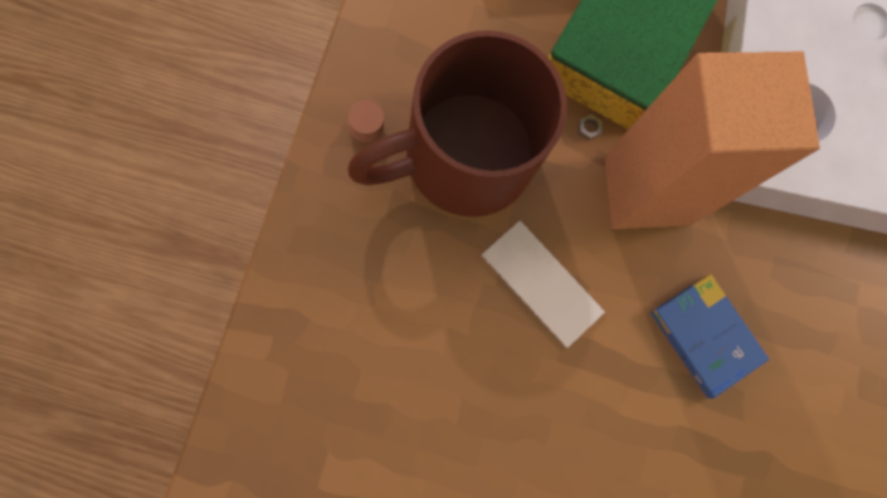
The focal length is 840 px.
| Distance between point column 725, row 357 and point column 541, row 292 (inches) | 4.2 |
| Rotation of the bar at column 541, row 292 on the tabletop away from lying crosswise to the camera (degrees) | 48 |
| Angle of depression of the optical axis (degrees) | 78 |
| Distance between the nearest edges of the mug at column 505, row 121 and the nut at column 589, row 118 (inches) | 1.1 |
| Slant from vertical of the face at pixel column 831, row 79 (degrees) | 90 |
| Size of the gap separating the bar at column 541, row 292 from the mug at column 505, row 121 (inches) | 0.4 |
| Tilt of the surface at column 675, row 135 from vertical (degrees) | 0 |
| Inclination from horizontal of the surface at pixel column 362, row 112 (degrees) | 0 |
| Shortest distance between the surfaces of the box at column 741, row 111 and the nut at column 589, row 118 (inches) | 0.5 |
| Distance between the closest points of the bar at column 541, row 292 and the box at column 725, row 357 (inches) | 1.1 |
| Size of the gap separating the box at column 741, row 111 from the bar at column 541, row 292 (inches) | 1.5 |
